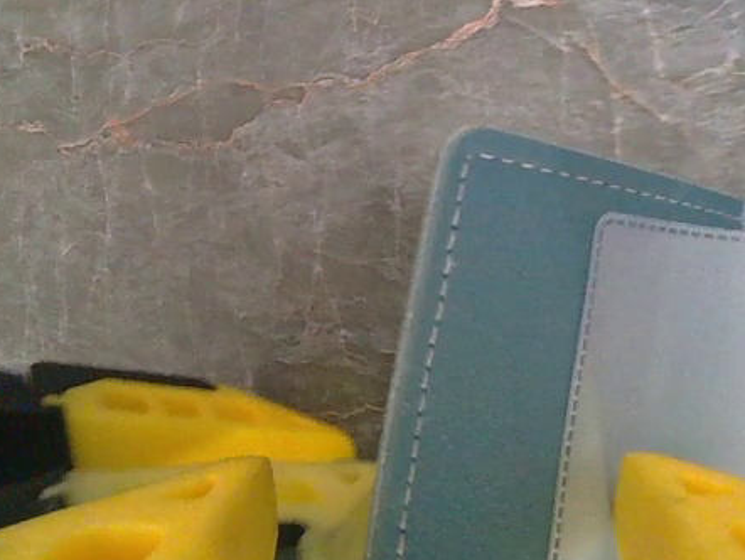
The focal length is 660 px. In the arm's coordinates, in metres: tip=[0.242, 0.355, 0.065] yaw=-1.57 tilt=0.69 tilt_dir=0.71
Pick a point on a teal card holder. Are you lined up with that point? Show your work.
Teal card holder: pixel (486, 344)
Spot straight below the gripper: (445, 483)
Offset right in the picture ≈ 0.005 m
Offset up in the picture ≈ 0.019 m
Picture right, in the arm's axes = (cos(yaw), sin(yaw)) = (cos(-1.57), sin(-1.57)) = (0.001, -1.000)
Picture up, in the arm's axes = (-sin(yaw), cos(yaw)) = (1.000, 0.001)
Move = offset right × picture right + offset up × picture up = 0.005 × (0.001, -1.000) + 0.019 × (1.000, 0.001) = (0.019, -0.005) m
New position = tip + move = (0.242, 0.355) + (0.019, -0.005) = (0.261, 0.350) m
Distance to move = √(0.019² + (-0.005)²) = 0.01965 m
Lined up (within 0.02 m)? 0.01965 < 0.02, so yes
